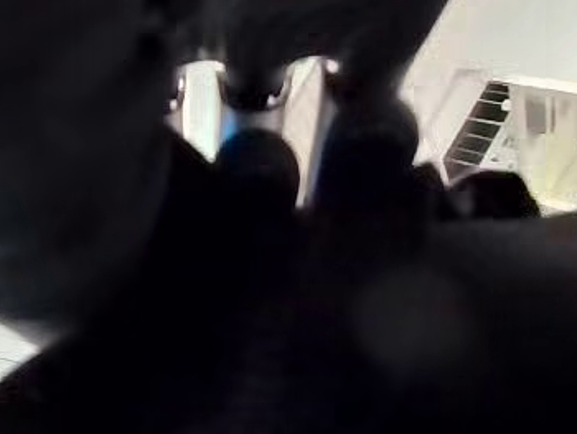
(1) Who is nearer to the camera, the spot at column 457, row 258 or the spot at column 322, row 134?
Solution: The spot at column 457, row 258
(2) Compute the norm of the vector from the spot at column 322, row 134 to the spot at column 404, row 243.
Solution: Around 33 mm
(3) depth of the spot at column 488, row 339
Solution: Around 80 mm
(4) The spot at column 228, row 121 and the spot at column 404, row 243: which of them is farther from the lens?
Solution: The spot at column 228, row 121
